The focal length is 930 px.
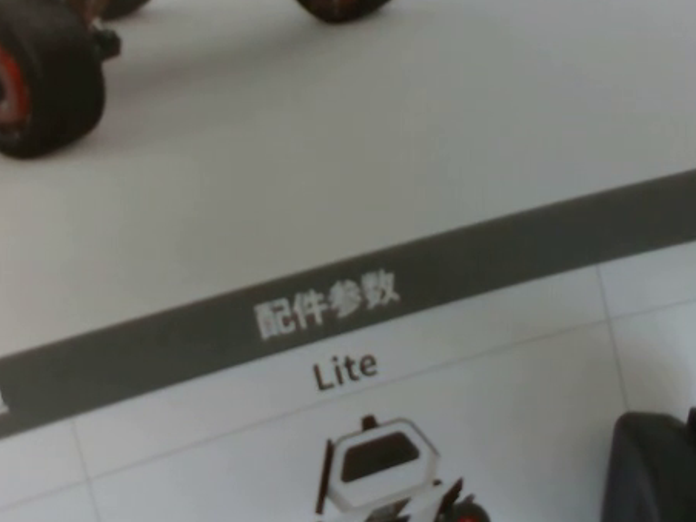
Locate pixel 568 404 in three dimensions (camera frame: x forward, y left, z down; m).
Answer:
(0.118, -0.027, 0.018)

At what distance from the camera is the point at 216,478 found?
0.111 meters

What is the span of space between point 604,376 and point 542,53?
1.61 inches

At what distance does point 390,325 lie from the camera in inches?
4.43

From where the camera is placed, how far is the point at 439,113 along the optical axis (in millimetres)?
112

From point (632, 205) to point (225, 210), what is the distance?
2.01 inches

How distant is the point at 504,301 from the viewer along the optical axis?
0.116 metres

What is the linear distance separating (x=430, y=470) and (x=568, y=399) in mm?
19

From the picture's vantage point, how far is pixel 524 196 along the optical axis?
0.380ft

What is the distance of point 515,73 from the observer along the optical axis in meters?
0.115

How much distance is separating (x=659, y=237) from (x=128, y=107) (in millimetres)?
68

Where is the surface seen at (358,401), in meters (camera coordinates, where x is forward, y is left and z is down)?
(0.113, -0.001, 0.017)

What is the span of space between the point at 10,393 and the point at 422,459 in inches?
1.95

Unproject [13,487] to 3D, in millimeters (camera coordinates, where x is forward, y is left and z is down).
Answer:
(106, 38, 26)

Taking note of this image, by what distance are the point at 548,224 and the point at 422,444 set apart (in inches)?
1.24

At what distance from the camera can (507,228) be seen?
115mm

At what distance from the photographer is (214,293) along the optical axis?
110 mm

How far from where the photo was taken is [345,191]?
0.363 ft
